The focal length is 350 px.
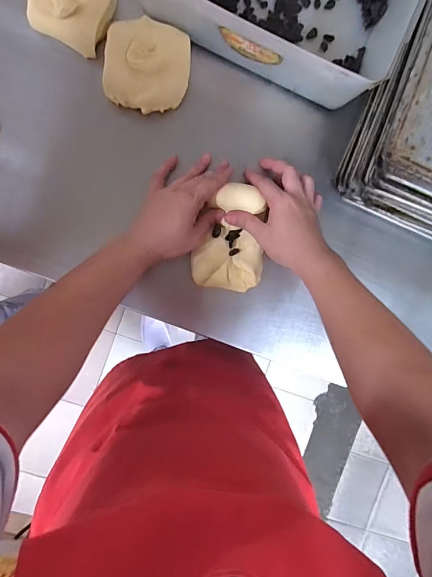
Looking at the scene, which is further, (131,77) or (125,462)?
(131,77)

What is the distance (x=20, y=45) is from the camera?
0.473m

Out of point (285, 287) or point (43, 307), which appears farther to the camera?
point (285, 287)

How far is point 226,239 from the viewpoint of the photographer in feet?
1.617

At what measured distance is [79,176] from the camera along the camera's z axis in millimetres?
521

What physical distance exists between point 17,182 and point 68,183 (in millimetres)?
67

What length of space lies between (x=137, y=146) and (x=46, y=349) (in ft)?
1.168

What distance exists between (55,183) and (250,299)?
33.4 centimetres

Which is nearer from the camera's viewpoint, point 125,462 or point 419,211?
point 125,462

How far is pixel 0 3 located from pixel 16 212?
0.283 m

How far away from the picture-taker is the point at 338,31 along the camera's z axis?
509mm

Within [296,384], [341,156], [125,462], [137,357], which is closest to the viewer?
[125,462]

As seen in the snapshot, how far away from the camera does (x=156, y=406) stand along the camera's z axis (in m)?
0.469

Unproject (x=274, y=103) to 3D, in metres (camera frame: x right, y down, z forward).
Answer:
(0.088, -0.278, 0.521)

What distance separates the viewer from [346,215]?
530 mm

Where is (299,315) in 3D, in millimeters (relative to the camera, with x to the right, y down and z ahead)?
(126, 40, 539)

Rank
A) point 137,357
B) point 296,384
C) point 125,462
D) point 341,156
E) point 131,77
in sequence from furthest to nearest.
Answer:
point 296,384, point 137,357, point 341,156, point 131,77, point 125,462

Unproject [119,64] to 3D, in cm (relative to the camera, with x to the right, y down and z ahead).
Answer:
(-12.7, -29.5, 45.3)

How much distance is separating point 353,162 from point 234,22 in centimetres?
23.3

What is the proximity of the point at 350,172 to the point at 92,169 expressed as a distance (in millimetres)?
376

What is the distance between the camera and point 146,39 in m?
0.461

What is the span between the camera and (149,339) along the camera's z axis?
4.342 feet

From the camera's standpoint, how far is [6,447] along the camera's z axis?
252 mm
